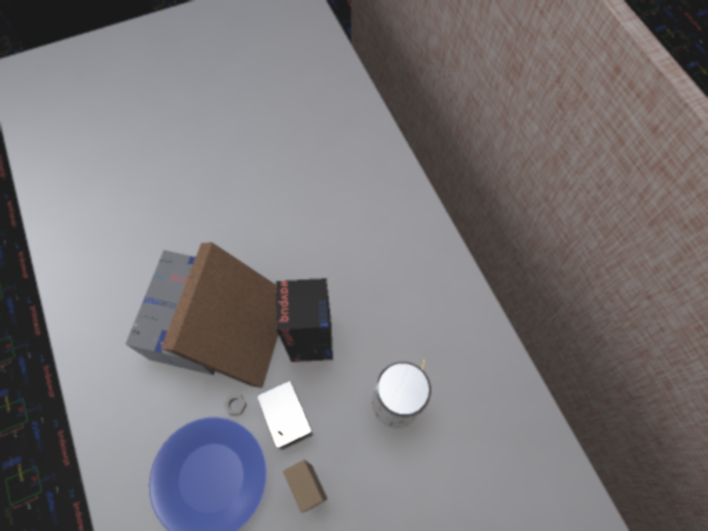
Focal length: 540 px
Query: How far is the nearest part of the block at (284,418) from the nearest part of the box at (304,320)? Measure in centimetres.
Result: 4 cm
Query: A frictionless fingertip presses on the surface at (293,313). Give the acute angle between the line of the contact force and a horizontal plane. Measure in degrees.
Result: 90°
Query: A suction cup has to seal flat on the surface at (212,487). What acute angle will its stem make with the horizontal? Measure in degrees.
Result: 90°
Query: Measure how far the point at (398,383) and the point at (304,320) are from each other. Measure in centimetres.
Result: 14 cm
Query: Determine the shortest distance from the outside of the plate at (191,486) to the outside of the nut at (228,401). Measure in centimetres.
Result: 1 cm
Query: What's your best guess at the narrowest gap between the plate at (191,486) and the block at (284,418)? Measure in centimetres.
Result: 2 cm
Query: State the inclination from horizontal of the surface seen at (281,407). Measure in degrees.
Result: 0°
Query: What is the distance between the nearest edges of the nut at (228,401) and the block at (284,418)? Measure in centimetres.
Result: 2 cm
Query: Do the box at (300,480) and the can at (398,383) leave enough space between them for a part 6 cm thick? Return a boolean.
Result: true
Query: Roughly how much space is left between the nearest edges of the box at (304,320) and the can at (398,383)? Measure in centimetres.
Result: 7 cm
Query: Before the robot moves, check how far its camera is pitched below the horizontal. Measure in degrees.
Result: 67°
